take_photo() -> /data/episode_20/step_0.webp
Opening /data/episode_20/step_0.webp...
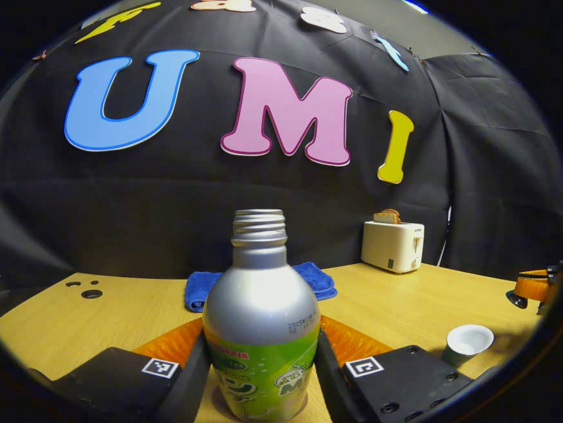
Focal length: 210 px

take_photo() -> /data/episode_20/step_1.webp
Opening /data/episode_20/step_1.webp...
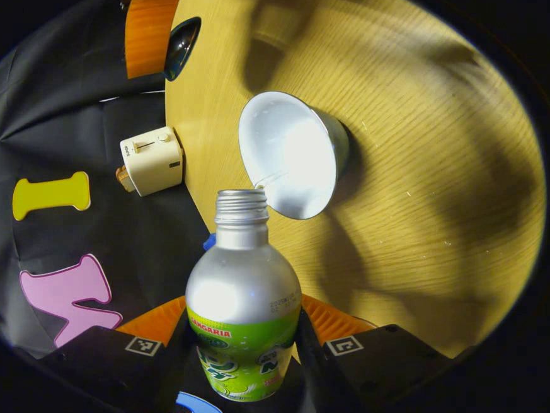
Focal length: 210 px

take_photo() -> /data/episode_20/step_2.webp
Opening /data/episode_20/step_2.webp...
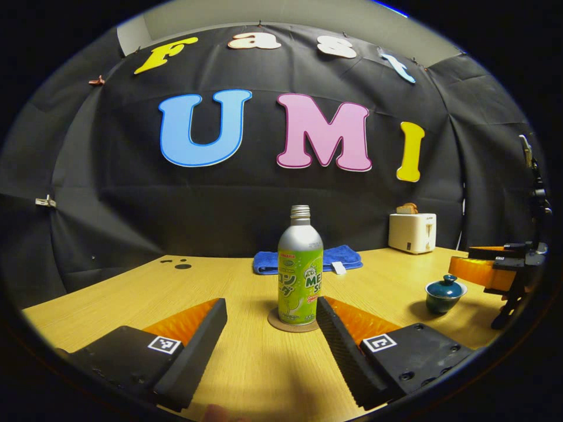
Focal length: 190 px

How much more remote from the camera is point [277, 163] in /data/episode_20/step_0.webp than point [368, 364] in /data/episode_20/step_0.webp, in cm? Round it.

40 cm

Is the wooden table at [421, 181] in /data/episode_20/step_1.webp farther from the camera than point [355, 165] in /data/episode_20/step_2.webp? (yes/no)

no

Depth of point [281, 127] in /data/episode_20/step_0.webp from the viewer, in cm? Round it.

43 cm

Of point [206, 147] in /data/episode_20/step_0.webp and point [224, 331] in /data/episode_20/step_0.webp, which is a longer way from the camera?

point [206, 147] in /data/episode_20/step_0.webp

